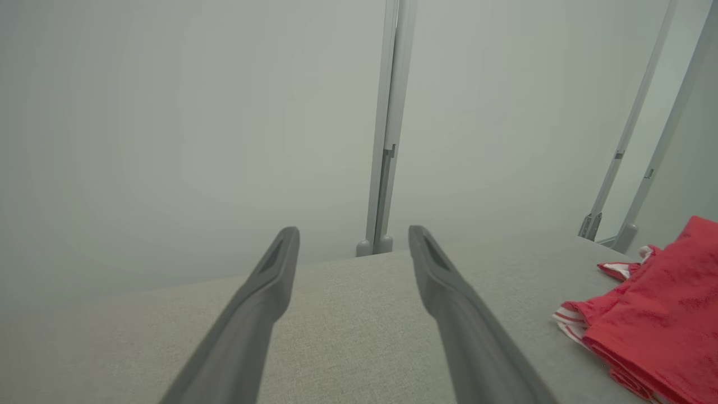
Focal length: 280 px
Along the camera's viewing axis, pixel column 574, row 128 is 89.8 cm out.
From the camera, pixel column 592, row 261 is more distant than pixel column 356, row 384 by 24.2 cm.
In this image, the depth of pixel column 263, row 187 is roughly 60.8 cm.
Pixel column 111, row 102 has a depth from the camera of 45.0 cm.
The distance separating pixel column 356, row 384 and pixel column 111, row 102 is roughly 58.0 cm.
The depth of pixel column 460, row 186 is 82.8 cm.
From the lens, pixel column 378, row 165 is about 70.2 cm away.
